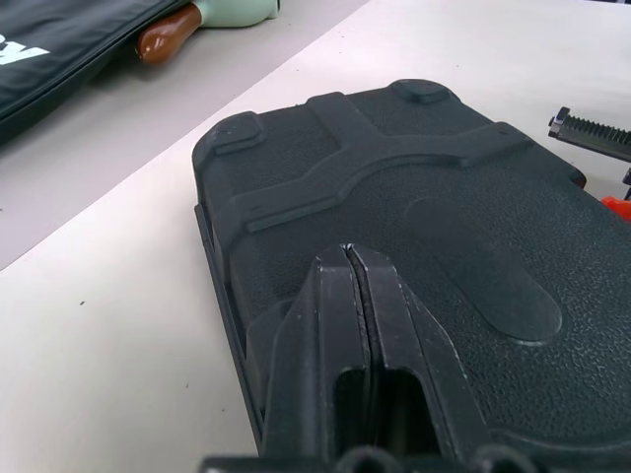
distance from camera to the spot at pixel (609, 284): 10.7 centimetres
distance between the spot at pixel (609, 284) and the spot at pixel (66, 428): 17.9 centimetres
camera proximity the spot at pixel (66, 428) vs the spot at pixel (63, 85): The spot at pixel (66, 428)
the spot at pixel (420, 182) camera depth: 13.6 centimetres
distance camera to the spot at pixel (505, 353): 9.4 centimetres
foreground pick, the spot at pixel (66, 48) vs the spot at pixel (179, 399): The spot at pixel (179, 399)
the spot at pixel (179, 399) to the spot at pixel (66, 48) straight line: 29.1 centimetres
